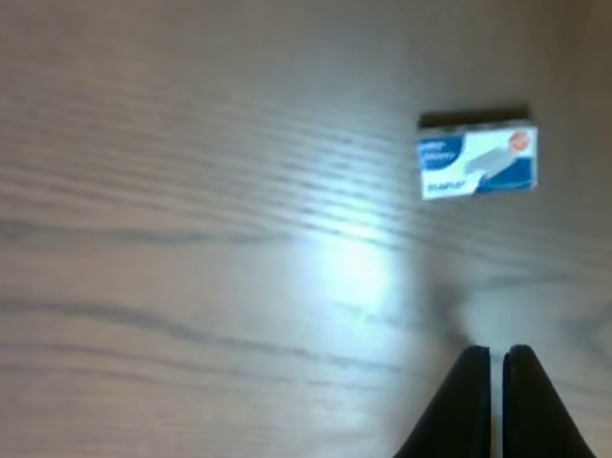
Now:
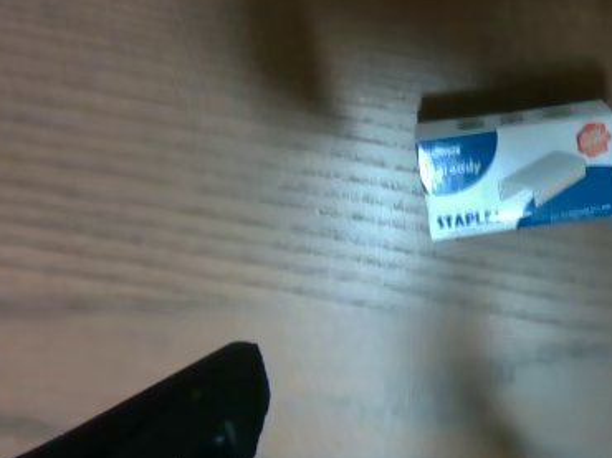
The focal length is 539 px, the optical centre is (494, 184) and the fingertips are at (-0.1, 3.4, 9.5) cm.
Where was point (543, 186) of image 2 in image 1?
[490, 167]
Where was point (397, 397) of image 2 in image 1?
[391, 308]
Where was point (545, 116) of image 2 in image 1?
[492, 127]
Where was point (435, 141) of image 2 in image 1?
[428, 139]
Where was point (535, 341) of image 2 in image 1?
[482, 272]
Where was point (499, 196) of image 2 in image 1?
[464, 172]
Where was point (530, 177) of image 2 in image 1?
[482, 162]
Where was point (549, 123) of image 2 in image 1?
[495, 131]
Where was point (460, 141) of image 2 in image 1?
[443, 139]
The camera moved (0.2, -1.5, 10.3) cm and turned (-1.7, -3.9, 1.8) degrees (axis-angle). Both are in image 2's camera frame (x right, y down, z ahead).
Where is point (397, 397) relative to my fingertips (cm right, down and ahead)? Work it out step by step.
Same point in image 1: (391, 308)
Lens distortion: small
Corrected for the turn = (391, 308) rotated by (1.7, 3.9, -1.8) degrees = (433, 293)
Disparity in y = 293 - 397 = -104 px
Pixels from centre = 293 - 184 = 109 px
Depth = (focal length * move down - pixels from centre * move ahead) / disparity = (539 * (-1.5) - 109 * 10.3) / (-104) = (-808.5 - 1122.7) / (-104) = -1931.2 / (-104) = 18.6 cm
Right of the camera = (x - centre x) * depth / focal length = (397 - 494) * 18.6 / 539 = -3.3 cm
Down from the camera = (y - centre y) * depth / focal length = (397 - 184) * 18.6 / 539 = 7.4 cm
Offset = (right, down, depth) - fingertips = (-3.3, 7.4, 18.6) - (-0.1, 3.4, 9.5) = (-3.2, 4.0, 9.1) cm
If I closed now, would that point be between the fingertips? no
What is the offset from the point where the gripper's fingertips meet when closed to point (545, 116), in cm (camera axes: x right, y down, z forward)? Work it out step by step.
Same point in image 1: (492, 127)
Lens distortion: small, but the parallax is too slight for a reliable depth
Depth by eye ~ 13.9 cm
Right of the camera = (x - centre x) * depth / focal length = (545 - 494) * 13.9 / 539 = 1.3 cm
Down from the camera = (y - centre y) * depth / focal length = (116 - 184) * 13.9 / 539 = -1.8 cm
Offset = (right, down, depth) - fingertips = (1.3, -1.8, 13.9) - (-0.1, 3.4, 9.5) = (1.4, -5.2, 4.4) cm
If I closed now, would that point be between the fingertips? no
